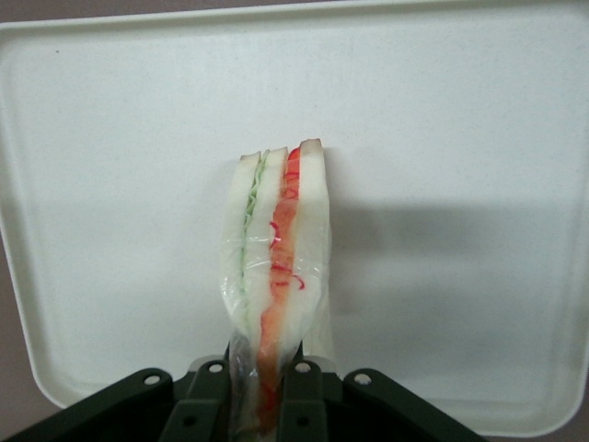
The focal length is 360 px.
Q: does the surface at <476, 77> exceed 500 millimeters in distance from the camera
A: no
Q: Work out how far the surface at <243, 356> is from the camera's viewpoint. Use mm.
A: That's 127 millimeters.
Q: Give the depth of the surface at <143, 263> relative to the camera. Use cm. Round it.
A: Its depth is about 25 centimeters.
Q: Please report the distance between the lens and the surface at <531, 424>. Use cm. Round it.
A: That's 24 centimeters.
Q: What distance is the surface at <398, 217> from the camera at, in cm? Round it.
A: The camera is 22 centimeters from the surface at <398, 217>.
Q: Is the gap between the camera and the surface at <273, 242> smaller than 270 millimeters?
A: yes
